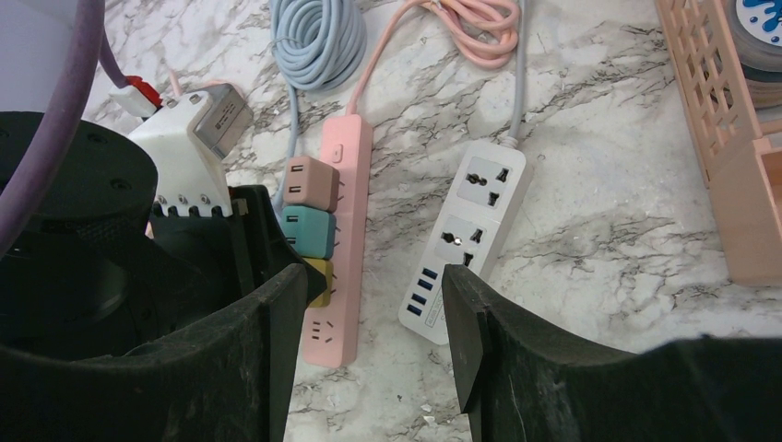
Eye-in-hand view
**Question:** To close the gap between the white power strip seen at x=470, y=230 and the pink strip seen at x=337, y=322 by moving only the white power strip seen at x=470, y=230, which way should the arm slide it in the image, left or right?
[A] left
[B] right
**Answer:** A

**Question:** If someone who confuses left with right were asked to point at the object on the right here, which would they point at, the white power strip seen at x=470, y=230 or the pink strip seen at x=337, y=322?
[A] the pink strip
[B] the white power strip
**Answer:** A

